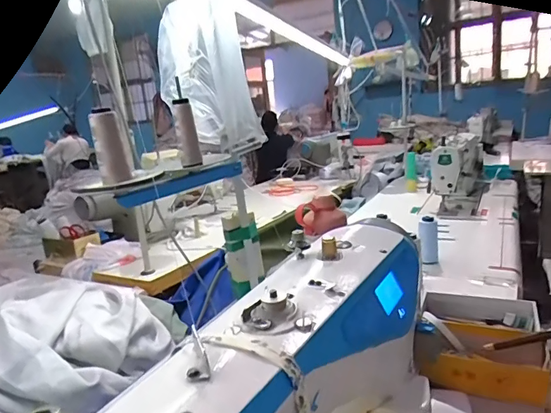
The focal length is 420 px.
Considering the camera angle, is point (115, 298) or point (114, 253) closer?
point (115, 298)

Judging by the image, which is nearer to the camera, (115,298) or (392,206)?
(115,298)

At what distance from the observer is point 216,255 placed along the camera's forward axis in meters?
1.196

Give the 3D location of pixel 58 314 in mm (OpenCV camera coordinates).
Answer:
(-400, 199, 778)

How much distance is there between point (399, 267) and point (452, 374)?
0.193 meters

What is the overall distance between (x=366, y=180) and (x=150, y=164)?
1092 mm

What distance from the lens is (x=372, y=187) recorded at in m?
1.990

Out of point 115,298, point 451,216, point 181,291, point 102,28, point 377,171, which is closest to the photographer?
point 115,298

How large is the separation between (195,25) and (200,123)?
0.161 meters

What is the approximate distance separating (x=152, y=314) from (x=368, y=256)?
66.3 cm

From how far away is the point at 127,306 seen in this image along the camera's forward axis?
2.749ft

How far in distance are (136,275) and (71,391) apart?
474 millimetres

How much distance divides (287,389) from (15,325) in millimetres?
645

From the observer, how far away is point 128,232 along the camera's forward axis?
1342 millimetres

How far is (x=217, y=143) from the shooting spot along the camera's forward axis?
748 mm

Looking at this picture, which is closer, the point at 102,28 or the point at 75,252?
the point at 102,28

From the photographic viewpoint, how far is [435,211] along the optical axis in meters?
1.464

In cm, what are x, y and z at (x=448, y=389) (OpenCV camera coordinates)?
(22.0, 23.2, 53.6)

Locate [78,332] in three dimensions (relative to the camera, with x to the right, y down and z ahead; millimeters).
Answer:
(-353, 227, 756)

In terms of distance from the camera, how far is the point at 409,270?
0.461m

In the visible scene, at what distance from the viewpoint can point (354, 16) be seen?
1720 millimetres

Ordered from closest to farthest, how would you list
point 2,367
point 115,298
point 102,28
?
point 2,367
point 115,298
point 102,28

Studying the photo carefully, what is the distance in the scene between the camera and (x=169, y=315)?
39.68 inches
